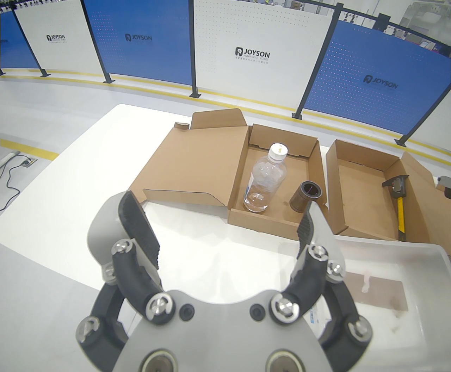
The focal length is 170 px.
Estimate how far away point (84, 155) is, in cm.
50.2
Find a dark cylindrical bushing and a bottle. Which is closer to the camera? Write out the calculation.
Dark cylindrical bushing: pixel (309, 190), depth ~ 40.0 cm
Bottle: pixel (268, 174), depth ~ 31.7 cm
Compare the depths: 31.7 < 40.0
Closer to the camera: bottle
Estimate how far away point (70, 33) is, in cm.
210.5
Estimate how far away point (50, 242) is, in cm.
35.0
